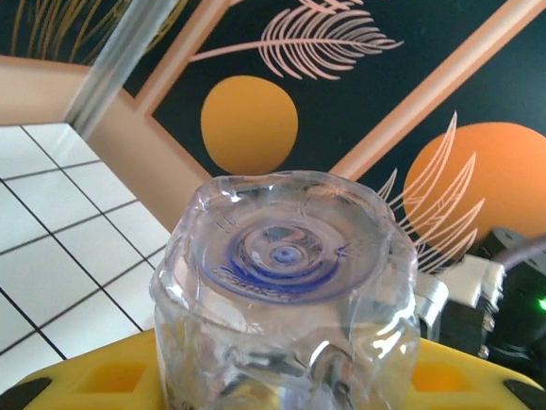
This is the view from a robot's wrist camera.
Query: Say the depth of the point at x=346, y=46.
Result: 57.3 centimeters
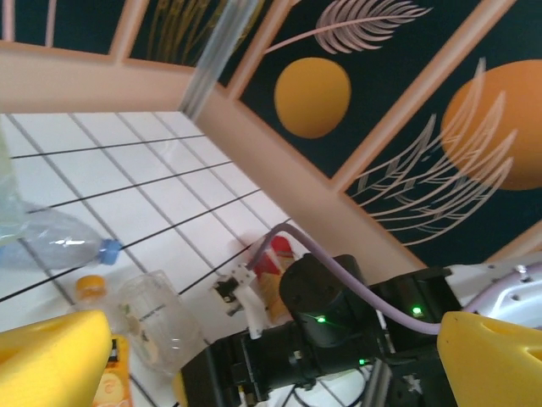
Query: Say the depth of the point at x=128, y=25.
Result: 59.6 centimeters
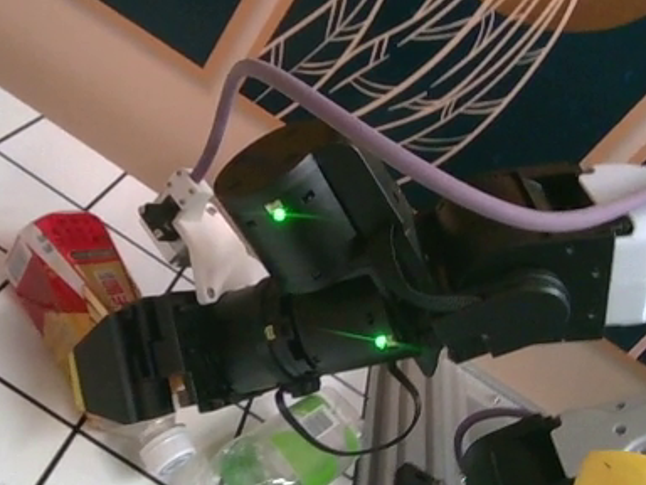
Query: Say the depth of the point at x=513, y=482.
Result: 40.9 centimeters
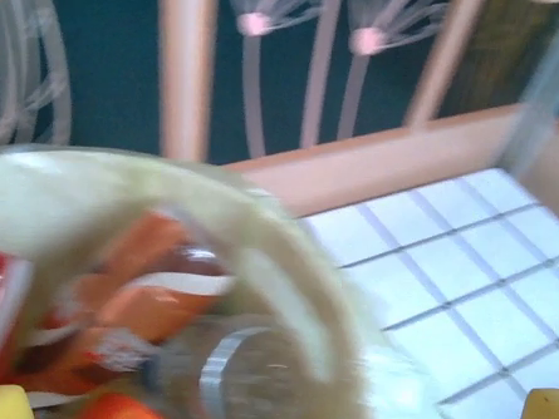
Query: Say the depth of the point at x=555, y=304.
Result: 65.2 centimeters
